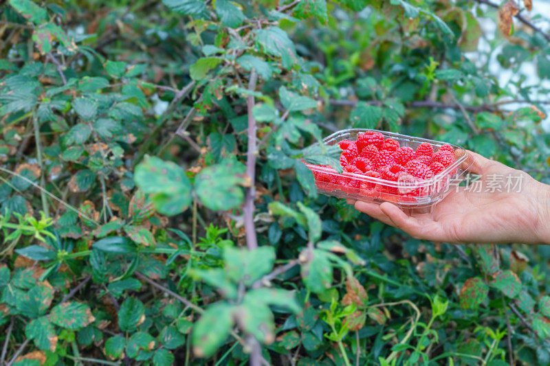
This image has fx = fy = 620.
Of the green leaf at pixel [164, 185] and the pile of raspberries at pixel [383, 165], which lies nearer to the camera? the green leaf
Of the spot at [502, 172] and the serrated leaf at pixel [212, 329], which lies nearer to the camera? the serrated leaf at pixel [212, 329]
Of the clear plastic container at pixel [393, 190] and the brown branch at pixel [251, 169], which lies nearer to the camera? the brown branch
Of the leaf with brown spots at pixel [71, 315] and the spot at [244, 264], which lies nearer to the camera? the spot at [244, 264]
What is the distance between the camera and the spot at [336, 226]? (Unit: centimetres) 82.8 cm
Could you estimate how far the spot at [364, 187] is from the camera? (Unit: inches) 28.7 in
